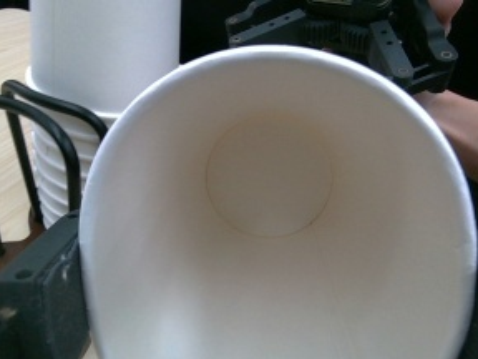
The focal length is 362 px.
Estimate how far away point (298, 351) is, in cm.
9.5
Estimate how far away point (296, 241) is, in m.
0.15
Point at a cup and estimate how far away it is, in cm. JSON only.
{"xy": [271, 250], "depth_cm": 14.6}
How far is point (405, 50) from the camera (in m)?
0.19
